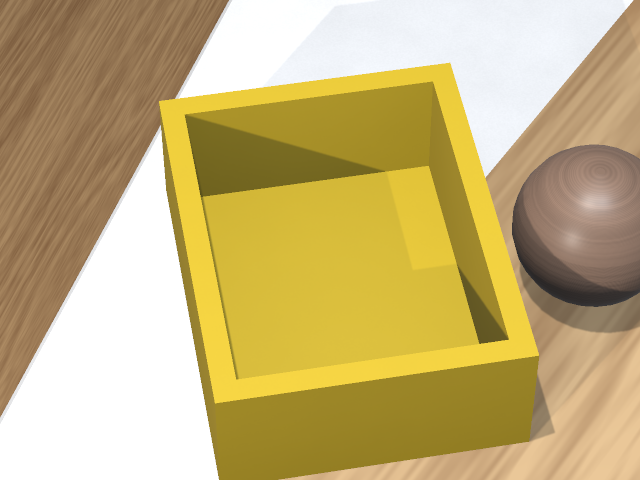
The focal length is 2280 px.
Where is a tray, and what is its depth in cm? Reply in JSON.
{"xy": [345, 275], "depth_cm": 78.7}
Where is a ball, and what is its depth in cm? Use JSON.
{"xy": [582, 225], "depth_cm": 74.2}
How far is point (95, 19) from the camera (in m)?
2.075
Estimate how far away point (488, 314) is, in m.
0.743
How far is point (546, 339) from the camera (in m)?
0.772
